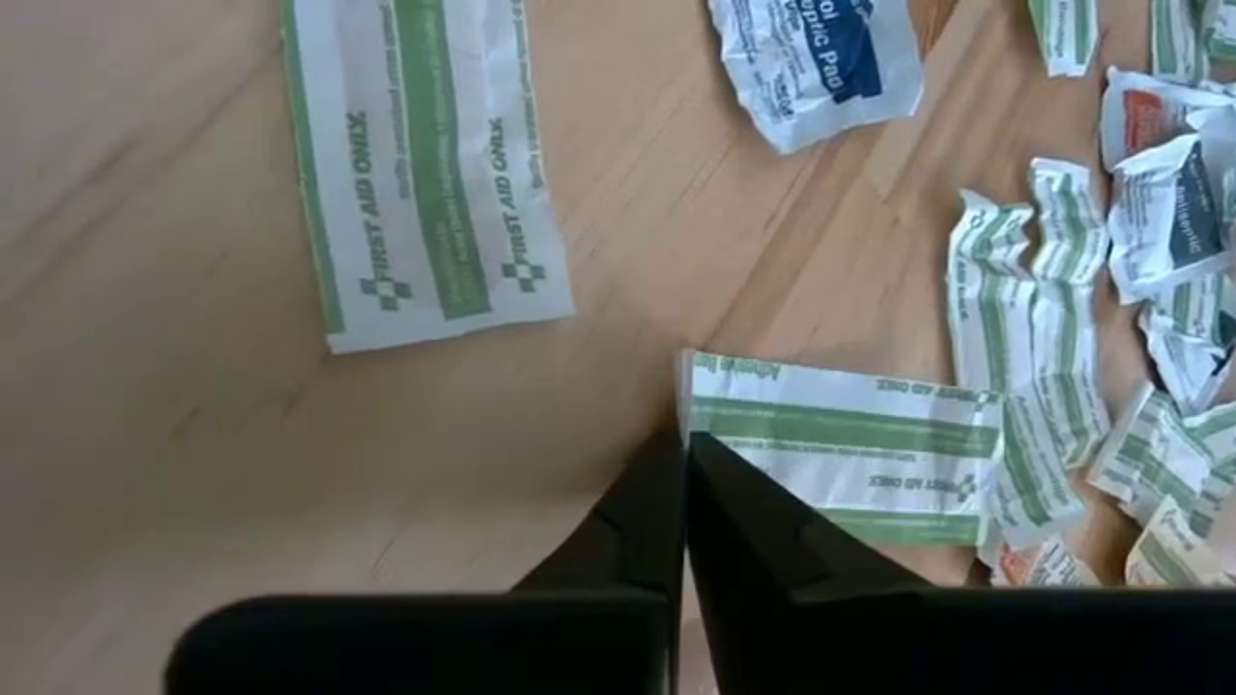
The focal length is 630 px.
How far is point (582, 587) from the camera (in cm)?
5.8
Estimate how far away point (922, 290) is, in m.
0.138
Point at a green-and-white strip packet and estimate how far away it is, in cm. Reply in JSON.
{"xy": [439, 253], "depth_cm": 8.7}
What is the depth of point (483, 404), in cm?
9.0
